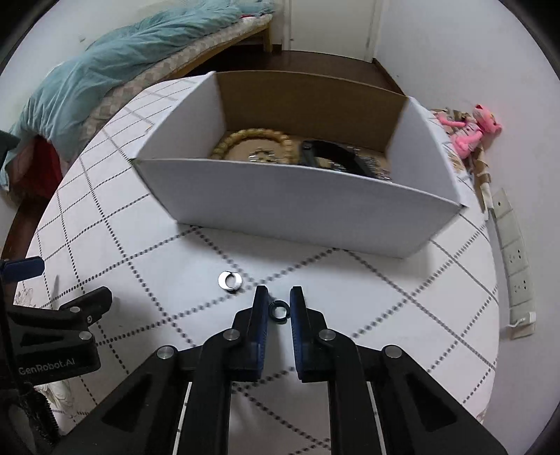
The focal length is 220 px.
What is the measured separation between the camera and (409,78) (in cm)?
93.6

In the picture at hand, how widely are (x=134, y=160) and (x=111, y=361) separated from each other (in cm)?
14.4

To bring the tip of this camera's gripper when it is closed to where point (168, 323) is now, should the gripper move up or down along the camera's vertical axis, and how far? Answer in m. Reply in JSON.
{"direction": "down", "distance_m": 0.021}

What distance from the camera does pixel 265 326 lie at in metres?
0.10

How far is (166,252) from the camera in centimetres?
14.6

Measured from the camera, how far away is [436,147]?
10.2 cm

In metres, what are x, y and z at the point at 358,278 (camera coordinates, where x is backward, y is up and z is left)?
(-0.137, -0.028, -0.054)

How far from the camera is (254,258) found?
14.5cm

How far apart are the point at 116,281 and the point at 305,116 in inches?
8.59

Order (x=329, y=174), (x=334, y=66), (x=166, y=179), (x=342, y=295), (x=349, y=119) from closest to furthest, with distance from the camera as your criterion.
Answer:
1. (x=329, y=174)
2. (x=166, y=179)
3. (x=342, y=295)
4. (x=349, y=119)
5. (x=334, y=66)

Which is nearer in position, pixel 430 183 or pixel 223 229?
pixel 430 183

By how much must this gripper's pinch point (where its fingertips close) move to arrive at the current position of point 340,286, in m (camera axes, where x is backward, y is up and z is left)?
(-0.006, 0.005, -0.039)

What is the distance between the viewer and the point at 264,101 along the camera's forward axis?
171 millimetres

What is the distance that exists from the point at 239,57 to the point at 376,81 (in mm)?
1283

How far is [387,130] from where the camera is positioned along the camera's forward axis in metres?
0.17

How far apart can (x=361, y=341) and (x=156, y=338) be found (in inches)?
5.32

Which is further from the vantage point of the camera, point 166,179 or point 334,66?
point 334,66

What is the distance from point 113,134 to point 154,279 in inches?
10.57

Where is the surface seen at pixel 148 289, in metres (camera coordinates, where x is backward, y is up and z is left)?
(-0.133, -0.037, 0.094)

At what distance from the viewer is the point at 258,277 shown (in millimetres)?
139

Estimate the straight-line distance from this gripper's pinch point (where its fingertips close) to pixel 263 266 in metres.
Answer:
0.02

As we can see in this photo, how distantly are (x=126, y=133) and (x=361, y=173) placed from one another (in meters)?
0.31

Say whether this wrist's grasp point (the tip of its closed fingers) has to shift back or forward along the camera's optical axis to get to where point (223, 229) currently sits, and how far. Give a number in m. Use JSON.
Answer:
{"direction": "forward", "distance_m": 0.023}

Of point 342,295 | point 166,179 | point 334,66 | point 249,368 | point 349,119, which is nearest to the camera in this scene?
point 249,368

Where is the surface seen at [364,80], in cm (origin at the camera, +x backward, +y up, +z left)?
(-127.7, 125.0, -68.8)

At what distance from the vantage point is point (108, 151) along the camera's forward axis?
0.697 feet

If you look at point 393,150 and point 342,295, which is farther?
point 393,150
